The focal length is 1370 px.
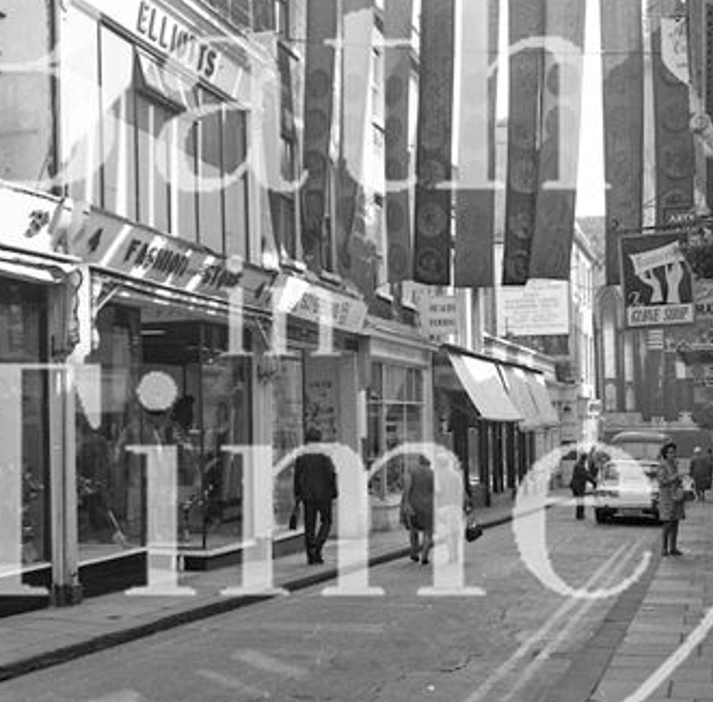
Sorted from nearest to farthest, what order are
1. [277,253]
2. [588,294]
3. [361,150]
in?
[361,150] → [277,253] → [588,294]

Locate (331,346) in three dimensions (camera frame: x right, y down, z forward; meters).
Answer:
(-0.43, -0.08, 23.48)

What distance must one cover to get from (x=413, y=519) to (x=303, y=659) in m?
8.12

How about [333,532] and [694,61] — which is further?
[333,532]

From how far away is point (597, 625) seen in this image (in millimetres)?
13184

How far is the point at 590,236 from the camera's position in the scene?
67919mm

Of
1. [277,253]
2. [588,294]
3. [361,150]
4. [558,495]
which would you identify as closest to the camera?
[361,150]

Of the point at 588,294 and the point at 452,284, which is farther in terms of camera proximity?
the point at 588,294

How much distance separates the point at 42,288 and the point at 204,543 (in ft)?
16.3

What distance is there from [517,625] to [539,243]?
400 cm

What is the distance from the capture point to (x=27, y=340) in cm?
1406

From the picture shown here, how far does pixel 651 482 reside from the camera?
97.2 feet

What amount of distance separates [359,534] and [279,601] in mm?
7875

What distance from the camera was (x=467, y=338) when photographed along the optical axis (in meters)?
37.3

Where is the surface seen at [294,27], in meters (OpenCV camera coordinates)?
(-1.02, -5.37, 22.62)

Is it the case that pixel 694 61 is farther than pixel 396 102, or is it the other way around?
pixel 396 102

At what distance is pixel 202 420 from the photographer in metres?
18.2

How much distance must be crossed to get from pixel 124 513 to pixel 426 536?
509cm

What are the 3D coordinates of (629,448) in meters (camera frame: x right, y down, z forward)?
(7.33, 2.61, 37.28)

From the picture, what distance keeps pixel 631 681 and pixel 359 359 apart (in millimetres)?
15709

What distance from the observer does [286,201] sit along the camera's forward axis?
21.8 m

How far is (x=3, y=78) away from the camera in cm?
1437

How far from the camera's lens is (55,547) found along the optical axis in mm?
14053
